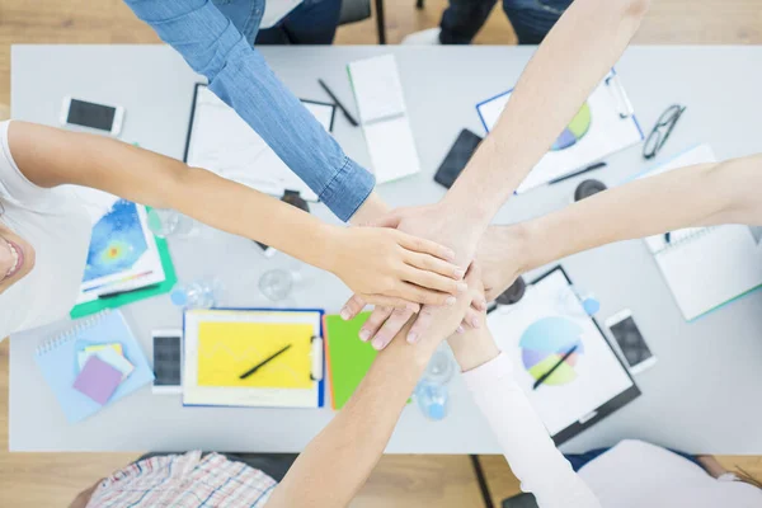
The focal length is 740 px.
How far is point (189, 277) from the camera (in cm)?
153.5
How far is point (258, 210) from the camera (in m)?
1.346
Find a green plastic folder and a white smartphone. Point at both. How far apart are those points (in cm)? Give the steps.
Green plastic folder: pixel (135, 294), depth ≈ 152.8 cm
White smartphone: pixel (630, 340), depth ≈ 152.2 cm
Offset across the image ≈ 102.7 cm
Depth offset = 152.8 − 152.2 = 0.6 cm
Distance = √(offset across the image² + depth offset²) = √(102.7² + 0.6²) = 102.7 cm
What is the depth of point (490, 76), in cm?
157.0
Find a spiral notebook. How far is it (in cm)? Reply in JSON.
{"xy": [67, 365], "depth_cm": 151.6}
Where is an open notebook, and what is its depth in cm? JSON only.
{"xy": [705, 254], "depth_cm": 153.4}
